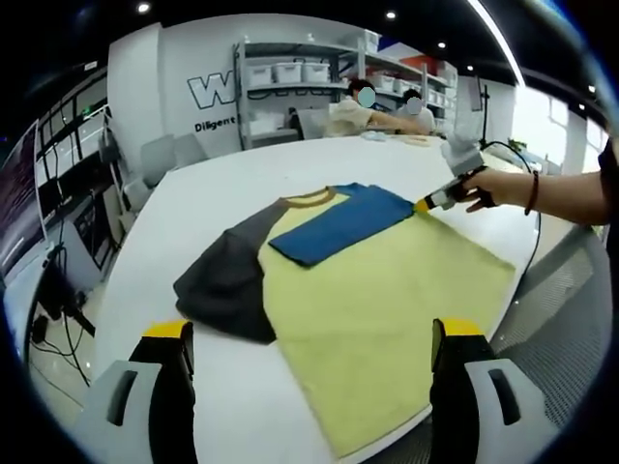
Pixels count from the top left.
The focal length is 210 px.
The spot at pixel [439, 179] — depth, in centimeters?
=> It's roughly 57.0 centimeters from the lens.
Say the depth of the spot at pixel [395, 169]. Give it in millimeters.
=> I'd say 637 millimeters.
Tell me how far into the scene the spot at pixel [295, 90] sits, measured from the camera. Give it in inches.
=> Roughly 93.4 inches.
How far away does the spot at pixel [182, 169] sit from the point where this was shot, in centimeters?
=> Close to 85.4 centimeters.
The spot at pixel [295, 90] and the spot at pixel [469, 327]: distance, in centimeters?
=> I get 308.7 centimeters.
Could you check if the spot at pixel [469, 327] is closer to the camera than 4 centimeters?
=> no
